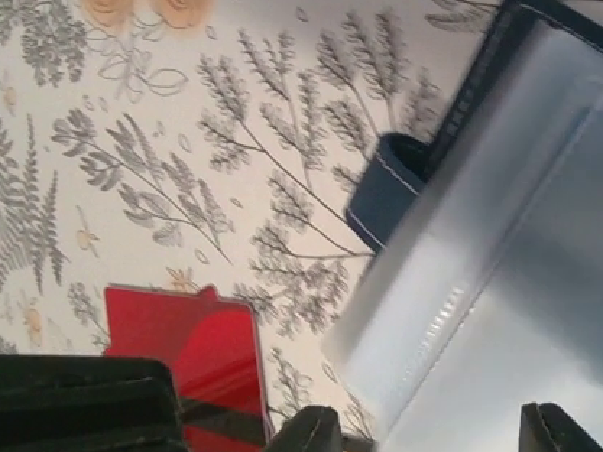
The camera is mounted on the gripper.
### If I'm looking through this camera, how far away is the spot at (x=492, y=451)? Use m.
approx. 0.122 metres

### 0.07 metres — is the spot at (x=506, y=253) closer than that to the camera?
no

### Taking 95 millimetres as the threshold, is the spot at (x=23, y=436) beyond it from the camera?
no

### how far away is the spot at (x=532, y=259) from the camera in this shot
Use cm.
approx. 10.8 centimetres

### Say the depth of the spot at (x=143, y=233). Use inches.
approx. 9.2 inches

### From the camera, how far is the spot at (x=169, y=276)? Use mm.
approx. 229 millimetres

